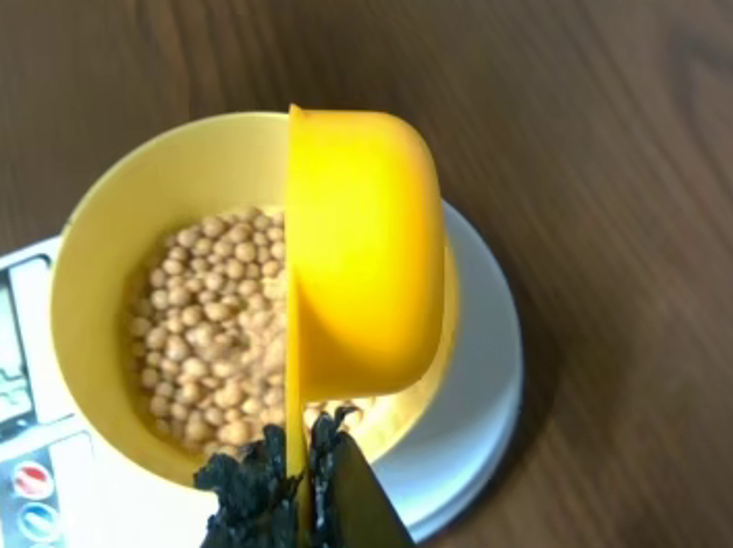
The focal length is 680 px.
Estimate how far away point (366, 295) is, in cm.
12.1
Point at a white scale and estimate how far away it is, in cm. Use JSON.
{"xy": [69, 534], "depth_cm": 22.6}
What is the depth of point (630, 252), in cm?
28.7
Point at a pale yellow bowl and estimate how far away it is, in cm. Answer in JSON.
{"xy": [208, 169], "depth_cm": 23.0}
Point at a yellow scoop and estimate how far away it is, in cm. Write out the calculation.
Location: (364, 233)
Edge pixels: (289, 291), (443, 291)
Size in the image = 443 − 289 = 154 px
True size ≈ 2.9 cm
Depth = focal length × true size / size in the image = 680 × 2.9 / 154 = 12.8 cm
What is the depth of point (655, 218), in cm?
29.3
